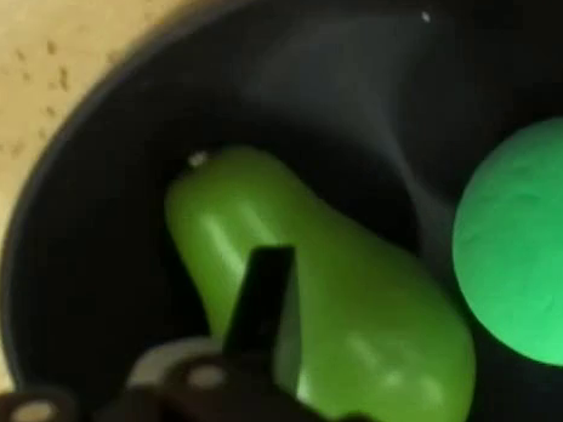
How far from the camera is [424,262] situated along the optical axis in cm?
24.6

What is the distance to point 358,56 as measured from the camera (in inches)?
8.71

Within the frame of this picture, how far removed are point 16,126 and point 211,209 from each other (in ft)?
0.18

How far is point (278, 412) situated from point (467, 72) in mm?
139

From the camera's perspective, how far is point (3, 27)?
0.22 metres

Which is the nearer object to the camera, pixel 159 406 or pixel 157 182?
pixel 159 406

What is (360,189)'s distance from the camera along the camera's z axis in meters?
0.24

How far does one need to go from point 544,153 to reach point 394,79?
4.3 cm

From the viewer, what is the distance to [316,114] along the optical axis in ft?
0.76

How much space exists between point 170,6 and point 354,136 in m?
0.06

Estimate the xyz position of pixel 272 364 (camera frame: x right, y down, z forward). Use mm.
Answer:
(-1, 21, 122)

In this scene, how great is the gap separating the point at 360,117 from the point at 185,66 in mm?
46

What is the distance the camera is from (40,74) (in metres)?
0.23

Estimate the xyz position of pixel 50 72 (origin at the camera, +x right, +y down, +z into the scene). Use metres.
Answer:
(-0.055, -0.033, 0.230)

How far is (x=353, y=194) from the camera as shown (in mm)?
244

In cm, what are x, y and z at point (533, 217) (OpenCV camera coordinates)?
(5.8, 0.1, 20.0)

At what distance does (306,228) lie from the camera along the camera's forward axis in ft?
0.72

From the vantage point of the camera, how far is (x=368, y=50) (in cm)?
22.0

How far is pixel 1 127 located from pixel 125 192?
4.0cm
